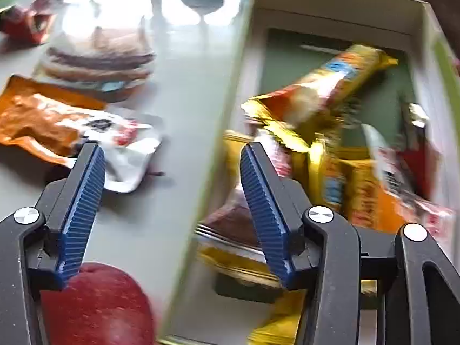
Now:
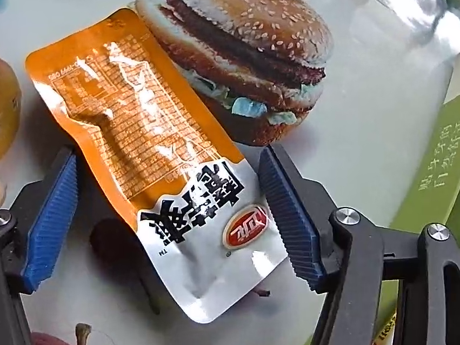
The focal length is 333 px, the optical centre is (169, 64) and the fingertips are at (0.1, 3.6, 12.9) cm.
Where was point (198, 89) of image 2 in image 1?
[82, 88]
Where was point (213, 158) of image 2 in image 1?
[96, 110]
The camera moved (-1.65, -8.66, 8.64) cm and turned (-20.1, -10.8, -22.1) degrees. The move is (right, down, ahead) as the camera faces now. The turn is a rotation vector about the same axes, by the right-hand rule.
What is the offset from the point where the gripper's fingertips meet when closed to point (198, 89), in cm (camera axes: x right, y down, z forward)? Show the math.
Match in image 1: (82, 88)
Lens distortion: small
Without the rotation = (82, 88) rotated by (20.1, 10.8, 22.1) degrees = (163, -51)
Shift in y = -51 - 89 = -140 px
Pixels from centre = -51 - 64 = -115 px
Depth = (focal length * move down - pixels from centre * move ahead) / shift = (333 * (-8.66) - (-115) * 8.64) / (-140) = (-2883.78 - (-993.6)) / (-140) = -1890.18 / (-140) = 13.5 cm
Right of the camera = (x - centre x) * depth / focal length = (198 - 169) * 13.5 / 333 = 1.2 cm
Down from the camera = (y - centre y) * depth / focal length = (89 - 64) * 13.5 / 333 = 1.0 cm
Offset = (right, down, depth) - fingertips = (1.2, 1.0, 13.5) - (0.1, 3.6, 12.9) = (1.1, -2.6, 0.6) cm
Would the fingertips close on that exact spot? no
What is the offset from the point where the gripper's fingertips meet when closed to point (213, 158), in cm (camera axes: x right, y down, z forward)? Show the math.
Match in image 1: (96, 110)
Lens distortion: small
Without the rotation = (96, 110) rotated by (20.1, 10.8, 22.1) degrees = (169, -24)
Shift in y = -24 - 158 = -182 px
Pixels from centre = -24 - 64 = -88 px
Depth = (focal length * move down - pixels from centre * move ahead) / shift = (333 * (-8.66) - (-88) * 8.64) / (-182) = (-2883.78 - (-760.32)) / (-182) = -2123.46 / (-182) = 11.7 cm
Right of the camera = (x - centre x) * depth / focal length = (213 - 169) * 11.7 / 333 = 1.5 cm
Down from the camera = (y - centre y) * depth / focal length = (158 - 64) * 11.7 / 333 = 3.3 cm
Offset = (right, down, depth) - fingertips = (1.5, 3.3, 11.7) - (0.1, 3.6, 12.9) = (1.4, -0.3, -1.2) cm
Would the fingertips close on that exact spot? yes
